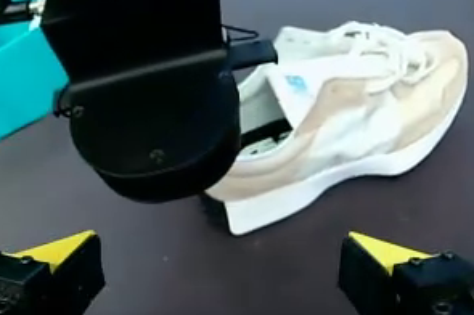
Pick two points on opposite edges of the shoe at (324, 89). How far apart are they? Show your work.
Physical span: about 13.0 cm
Edge pixels: (301, 29), (357, 175)
Apparent span = sqrt((357 - 301)^2 + (175 - 29)^2) = 156 px
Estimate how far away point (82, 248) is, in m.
0.086
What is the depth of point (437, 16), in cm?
40.0
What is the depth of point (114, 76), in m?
0.132
